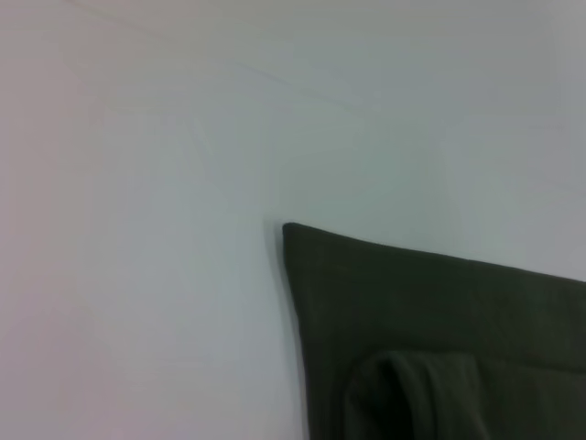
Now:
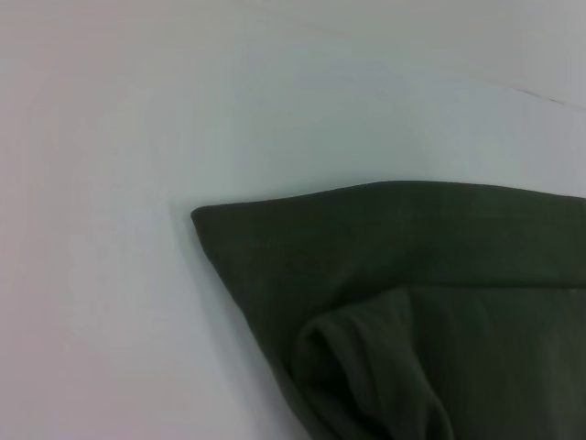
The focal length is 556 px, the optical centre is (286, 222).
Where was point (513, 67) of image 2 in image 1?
[578, 170]
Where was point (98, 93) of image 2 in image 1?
[217, 173]
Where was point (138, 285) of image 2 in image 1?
[245, 349]
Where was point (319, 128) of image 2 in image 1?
[402, 216]
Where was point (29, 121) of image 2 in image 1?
[161, 194]
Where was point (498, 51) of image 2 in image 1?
[564, 154]
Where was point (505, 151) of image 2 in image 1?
[573, 250]
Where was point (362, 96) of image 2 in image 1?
[440, 188]
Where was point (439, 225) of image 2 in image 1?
[512, 316]
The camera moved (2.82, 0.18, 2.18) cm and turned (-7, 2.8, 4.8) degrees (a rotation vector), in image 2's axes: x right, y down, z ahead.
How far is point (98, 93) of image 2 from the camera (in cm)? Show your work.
Match in image 1: (217, 173)
Lens distortion: small
Without the rotation = (217, 173) rotated by (7, -2.8, -4.8) degrees = (181, 110)
Shift in x = 181 − 98 = 83 px
Pixels from centre = 181 − 286 = -105 px
Depth = (focal length × move right − pixels from centre × move ahead) ÷ shift = (556 × 2.82 − (-105) × 2.18) ÷ 83 = (1567.92 − (-228.9)) ÷ 83 = 1796.82 ÷ 83 = 21.6 cm
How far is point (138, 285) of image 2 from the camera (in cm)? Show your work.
Match in image 1: (245, 349)
Lens distortion: small
Without the rotation = (245, 349) rotated by (7, -2.8, -4.8) degrees = (226, 284)
Shift in x = 226 − 138 = 88 px
Pixels from centre = 226 − 286 = -60 px
Depth = (focal length × move right − pixels from centre × move ahead) ÷ shift = (556 × 2.82 − (-60) × 2.18) ÷ 88 = (1567.92 − (-130.8)) ÷ 88 = 1698.72 ÷ 88 = 19.3 cm
